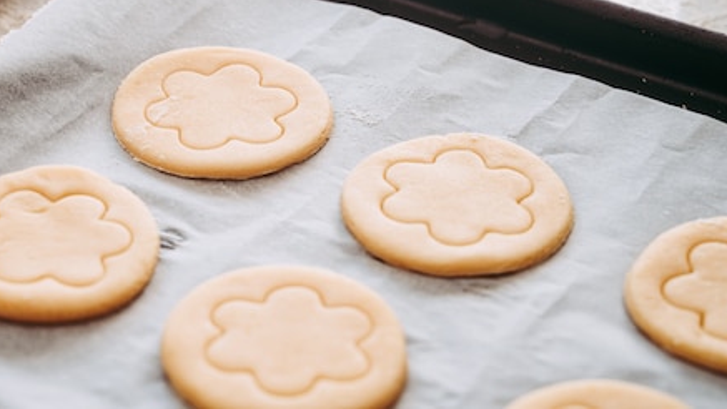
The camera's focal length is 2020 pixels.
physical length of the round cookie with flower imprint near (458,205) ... 6 cm
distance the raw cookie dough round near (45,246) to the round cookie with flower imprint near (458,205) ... 12 cm
